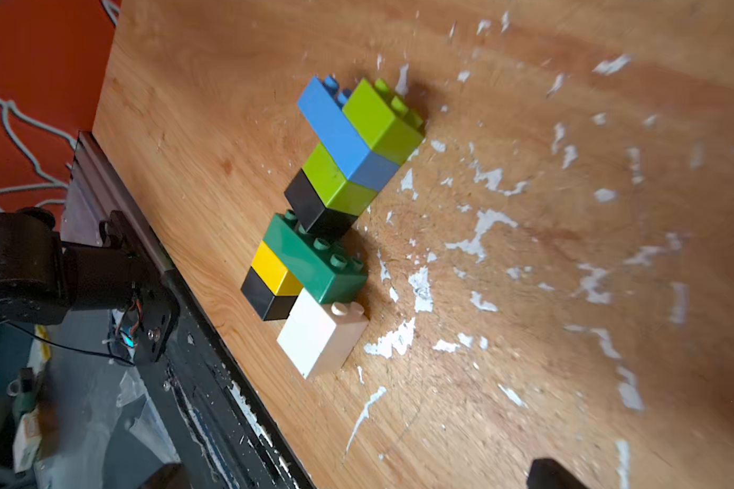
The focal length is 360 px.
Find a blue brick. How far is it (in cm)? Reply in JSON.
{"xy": [367, 169], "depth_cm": 19.3}
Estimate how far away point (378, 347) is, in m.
0.214
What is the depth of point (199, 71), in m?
0.348
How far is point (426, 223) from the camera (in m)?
0.197
